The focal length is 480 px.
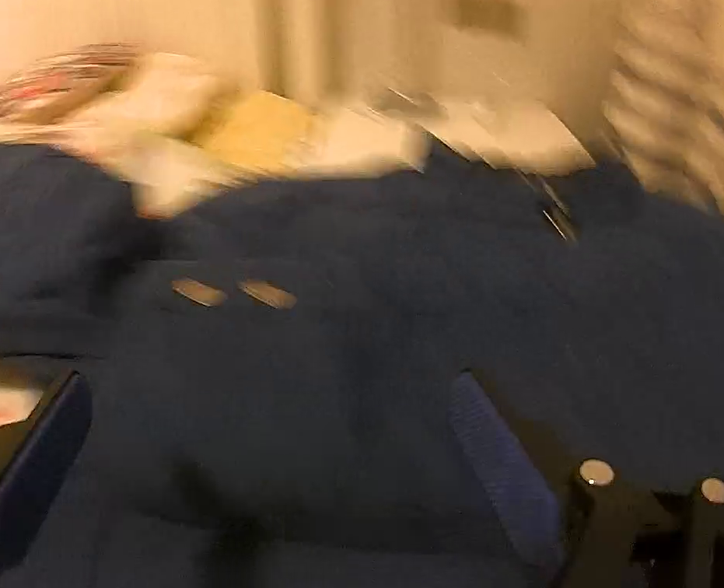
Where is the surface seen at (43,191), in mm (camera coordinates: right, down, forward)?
(-183, -57, 229)

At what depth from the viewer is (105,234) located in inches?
9.04

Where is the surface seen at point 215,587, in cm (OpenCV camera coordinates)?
(-4.3, 10.0, 13.4)

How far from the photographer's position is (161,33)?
34.49 inches

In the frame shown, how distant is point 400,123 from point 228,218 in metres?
0.648

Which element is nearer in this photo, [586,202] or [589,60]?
[586,202]

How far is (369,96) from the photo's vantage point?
37.81 inches

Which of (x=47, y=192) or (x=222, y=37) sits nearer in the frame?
(x=47, y=192)

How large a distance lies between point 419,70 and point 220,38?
439mm

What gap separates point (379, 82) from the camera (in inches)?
38.70

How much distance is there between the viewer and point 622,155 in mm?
758

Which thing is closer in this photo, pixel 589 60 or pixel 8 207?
pixel 8 207

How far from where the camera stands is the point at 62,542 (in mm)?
135

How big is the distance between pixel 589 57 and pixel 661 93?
0.315 m

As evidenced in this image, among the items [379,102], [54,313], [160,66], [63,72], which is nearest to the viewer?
[54,313]

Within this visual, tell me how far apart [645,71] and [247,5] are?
0.788 metres

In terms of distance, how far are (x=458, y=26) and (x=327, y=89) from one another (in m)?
0.324

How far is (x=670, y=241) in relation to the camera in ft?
0.966

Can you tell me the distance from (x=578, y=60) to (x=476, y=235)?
90.4cm

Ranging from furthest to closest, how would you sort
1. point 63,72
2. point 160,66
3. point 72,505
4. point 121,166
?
point 160,66 → point 63,72 → point 121,166 → point 72,505

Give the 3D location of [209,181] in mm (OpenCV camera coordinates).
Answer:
(-124, -92, 373)

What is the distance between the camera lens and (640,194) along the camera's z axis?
0.333 m

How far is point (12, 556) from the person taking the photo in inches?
2.31
